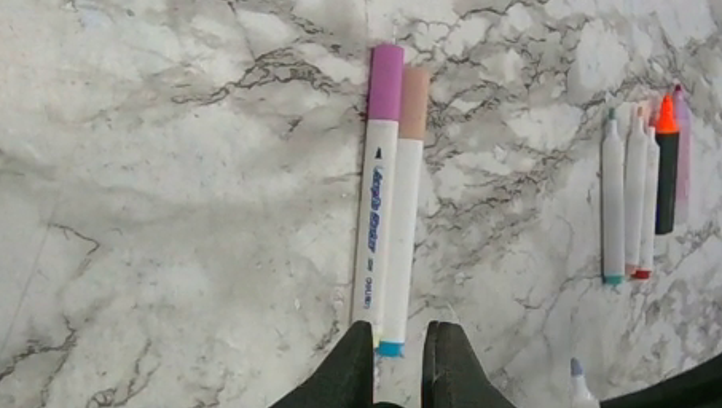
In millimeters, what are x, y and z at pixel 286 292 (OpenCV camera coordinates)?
(-27, 33, 261)

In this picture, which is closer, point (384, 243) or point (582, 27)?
point (384, 243)

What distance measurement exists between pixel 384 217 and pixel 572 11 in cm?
19.9

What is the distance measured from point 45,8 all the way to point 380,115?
0.405 ft

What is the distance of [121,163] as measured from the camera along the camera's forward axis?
0.716ft

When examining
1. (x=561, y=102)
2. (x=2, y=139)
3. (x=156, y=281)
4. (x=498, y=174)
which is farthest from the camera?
(x=561, y=102)

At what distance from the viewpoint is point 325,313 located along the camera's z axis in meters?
0.276

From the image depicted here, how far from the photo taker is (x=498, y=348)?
358 mm

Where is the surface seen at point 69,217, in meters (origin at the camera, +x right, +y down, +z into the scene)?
(-0.083, 0.004, 0.208)

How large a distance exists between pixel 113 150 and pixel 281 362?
3.85 inches

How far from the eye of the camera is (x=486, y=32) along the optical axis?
0.340 m

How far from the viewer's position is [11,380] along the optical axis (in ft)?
0.652

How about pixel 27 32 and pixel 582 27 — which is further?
pixel 582 27

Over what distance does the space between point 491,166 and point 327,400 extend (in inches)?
10.42

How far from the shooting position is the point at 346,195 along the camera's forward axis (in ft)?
0.922

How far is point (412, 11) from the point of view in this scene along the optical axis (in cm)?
30.2

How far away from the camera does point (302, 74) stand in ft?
0.866

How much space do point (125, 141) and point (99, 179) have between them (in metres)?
0.014

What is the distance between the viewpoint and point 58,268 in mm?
206

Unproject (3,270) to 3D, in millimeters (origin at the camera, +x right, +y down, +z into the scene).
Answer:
(-96, 18, 197)

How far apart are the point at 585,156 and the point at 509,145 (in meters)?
0.082

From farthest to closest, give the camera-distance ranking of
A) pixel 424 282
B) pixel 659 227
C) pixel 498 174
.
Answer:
pixel 659 227, pixel 498 174, pixel 424 282

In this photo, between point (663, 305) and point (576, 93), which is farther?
point (663, 305)
